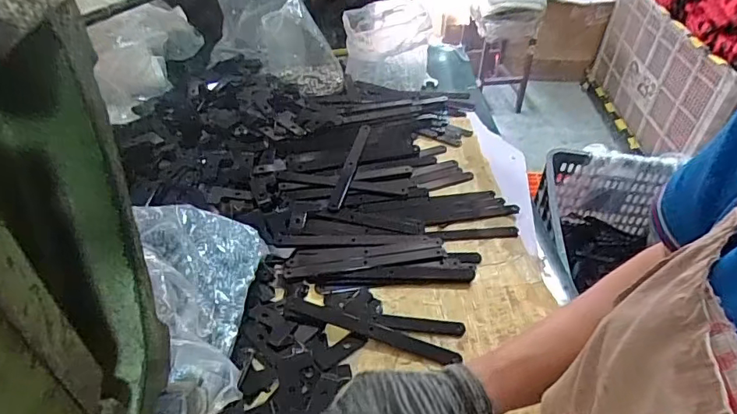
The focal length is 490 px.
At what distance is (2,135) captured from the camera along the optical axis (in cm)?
16.4

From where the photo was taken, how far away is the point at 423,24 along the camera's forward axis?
2.854ft

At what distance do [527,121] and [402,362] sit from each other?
235.4 centimetres

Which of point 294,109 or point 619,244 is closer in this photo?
point 294,109

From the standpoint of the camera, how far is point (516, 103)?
266.5 centimetres

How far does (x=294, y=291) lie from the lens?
60.1 centimetres

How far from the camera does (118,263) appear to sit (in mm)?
193

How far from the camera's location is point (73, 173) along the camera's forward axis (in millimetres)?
175

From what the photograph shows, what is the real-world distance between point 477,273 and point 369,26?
57.7cm

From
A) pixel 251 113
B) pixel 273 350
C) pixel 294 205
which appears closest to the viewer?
pixel 273 350

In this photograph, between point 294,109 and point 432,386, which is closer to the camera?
point 432,386

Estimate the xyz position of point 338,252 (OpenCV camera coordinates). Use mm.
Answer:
(-39, 59, 635)

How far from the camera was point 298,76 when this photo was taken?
92.7 centimetres

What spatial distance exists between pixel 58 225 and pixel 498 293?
50.0 centimetres

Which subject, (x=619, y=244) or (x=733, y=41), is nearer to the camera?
(x=619, y=244)

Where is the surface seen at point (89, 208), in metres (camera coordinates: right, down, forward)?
(-0.103, 0.001, 0.183)

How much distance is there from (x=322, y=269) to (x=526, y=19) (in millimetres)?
2155

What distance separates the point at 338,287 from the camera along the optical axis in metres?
0.60

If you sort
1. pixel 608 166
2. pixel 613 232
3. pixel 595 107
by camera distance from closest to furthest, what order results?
1. pixel 608 166
2. pixel 613 232
3. pixel 595 107

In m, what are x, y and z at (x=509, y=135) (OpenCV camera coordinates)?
(0.733, -0.372, 2.580)

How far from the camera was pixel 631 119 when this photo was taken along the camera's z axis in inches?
94.22

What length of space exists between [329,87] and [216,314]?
1.722ft

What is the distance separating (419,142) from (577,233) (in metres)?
1.02
